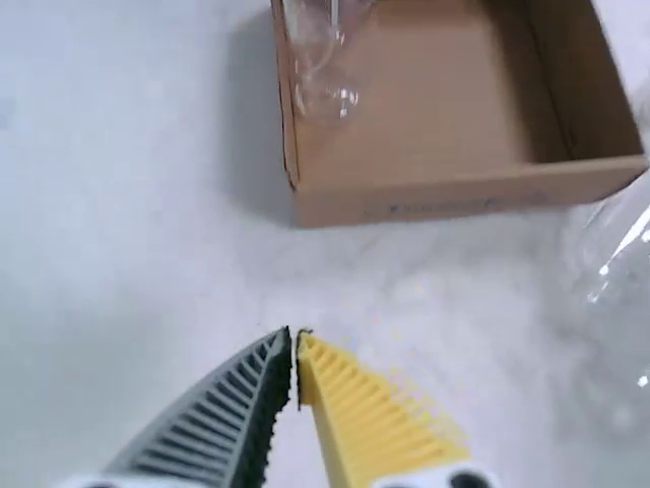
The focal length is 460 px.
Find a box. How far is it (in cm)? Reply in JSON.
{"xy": [437, 198], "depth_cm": 25.0}
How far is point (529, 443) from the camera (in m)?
0.245
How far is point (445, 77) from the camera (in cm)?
31.3
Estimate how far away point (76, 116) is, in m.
0.314
